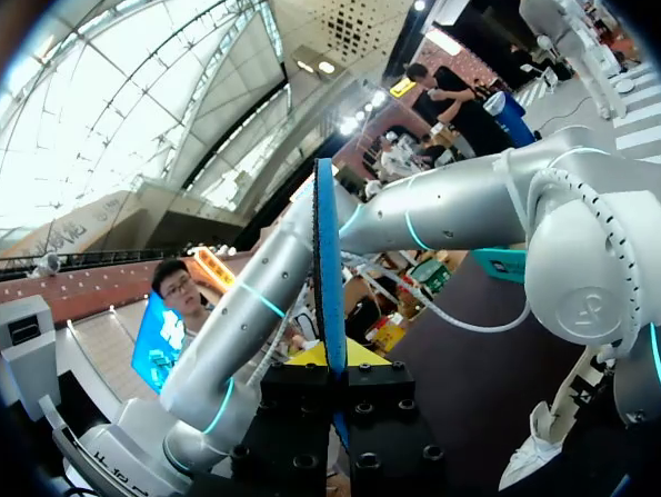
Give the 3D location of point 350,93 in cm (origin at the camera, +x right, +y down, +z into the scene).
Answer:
(54.8, -458.1, 583.5)

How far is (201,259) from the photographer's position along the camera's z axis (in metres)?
4.52

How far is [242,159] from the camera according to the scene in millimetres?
5996

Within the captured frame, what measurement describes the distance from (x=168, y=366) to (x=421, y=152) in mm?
4436

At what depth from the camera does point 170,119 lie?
338.1cm

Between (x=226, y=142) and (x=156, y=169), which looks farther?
(x=226, y=142)

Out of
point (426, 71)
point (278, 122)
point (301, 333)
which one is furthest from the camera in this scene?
point (278, 122)

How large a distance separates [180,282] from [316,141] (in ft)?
22.94

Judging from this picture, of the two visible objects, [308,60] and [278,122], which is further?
[278,122]

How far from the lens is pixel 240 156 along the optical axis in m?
5.83

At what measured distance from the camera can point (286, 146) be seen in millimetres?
6353

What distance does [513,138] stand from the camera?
6.830ft

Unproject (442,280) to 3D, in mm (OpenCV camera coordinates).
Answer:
(1035, 294, 1976)

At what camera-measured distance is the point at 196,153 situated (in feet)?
15.03

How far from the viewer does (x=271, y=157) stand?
639.5 centimetres

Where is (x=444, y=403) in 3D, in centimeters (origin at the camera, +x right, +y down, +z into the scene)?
(29.1, 39.6, 45.1)

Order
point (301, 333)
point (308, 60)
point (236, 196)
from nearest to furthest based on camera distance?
point (301, 333), point (308, 60), point (236, 196)

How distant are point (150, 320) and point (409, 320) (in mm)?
2060

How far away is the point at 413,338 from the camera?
2.659ft

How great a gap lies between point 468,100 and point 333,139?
5.88 metres

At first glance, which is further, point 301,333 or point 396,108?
point 396,108

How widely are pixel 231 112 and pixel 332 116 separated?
10.016 ft

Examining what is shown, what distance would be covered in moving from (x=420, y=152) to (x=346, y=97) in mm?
3648
